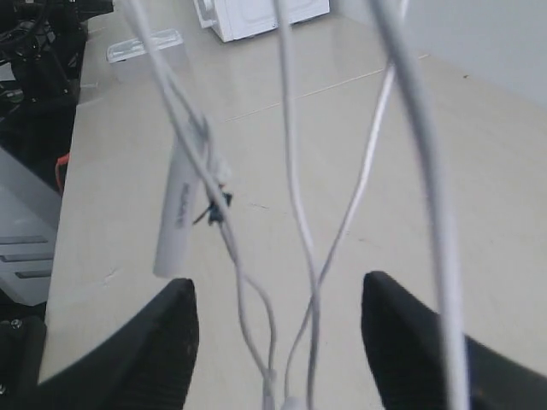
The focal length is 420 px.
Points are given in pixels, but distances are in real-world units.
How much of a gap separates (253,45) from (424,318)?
1.052m

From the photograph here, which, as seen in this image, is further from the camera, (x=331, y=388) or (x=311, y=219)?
(x=311, y=219)

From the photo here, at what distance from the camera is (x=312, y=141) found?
2.177 ft

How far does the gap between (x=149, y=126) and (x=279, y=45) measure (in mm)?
374

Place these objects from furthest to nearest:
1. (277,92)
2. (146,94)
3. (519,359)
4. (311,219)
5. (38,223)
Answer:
(38,223)
(146,94)
(277,92)
(311,219)
(519,359)

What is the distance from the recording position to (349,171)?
584 mm

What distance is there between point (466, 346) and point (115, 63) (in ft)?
3.555

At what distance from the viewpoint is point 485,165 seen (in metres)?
0.538

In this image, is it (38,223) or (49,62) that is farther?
(38,223)

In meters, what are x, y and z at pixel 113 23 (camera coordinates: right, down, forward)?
(-0.581, -0.606, 1.553)

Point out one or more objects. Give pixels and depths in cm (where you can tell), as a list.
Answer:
- white box (257, 16): 109.4 cm
- remote (176, 213)

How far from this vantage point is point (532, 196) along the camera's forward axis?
18.89 inches

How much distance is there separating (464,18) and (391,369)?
29.41 inches

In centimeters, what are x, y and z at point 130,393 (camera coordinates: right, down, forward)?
(-2.3, 3.4, 7.0)

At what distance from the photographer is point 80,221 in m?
0.614

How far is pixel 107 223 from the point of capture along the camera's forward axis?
1.960 ft

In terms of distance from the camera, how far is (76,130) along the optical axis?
2.865 feet

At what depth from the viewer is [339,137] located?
655 mm
